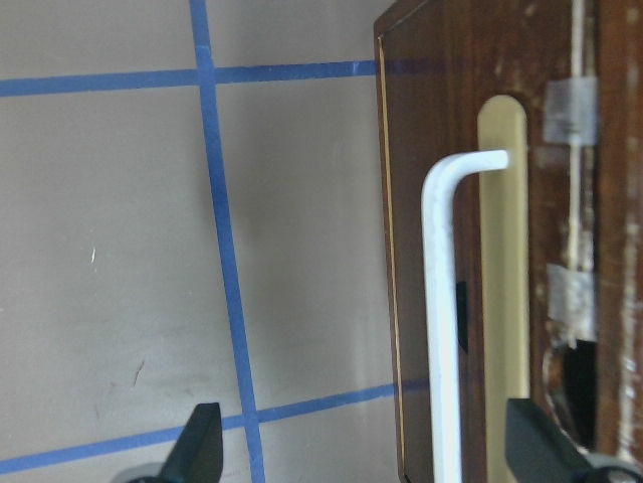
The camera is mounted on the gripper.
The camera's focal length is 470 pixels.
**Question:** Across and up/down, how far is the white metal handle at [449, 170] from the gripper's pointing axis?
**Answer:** 35 mm to the right, 83 mm up

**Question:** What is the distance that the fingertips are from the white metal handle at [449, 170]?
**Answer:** 94 mm

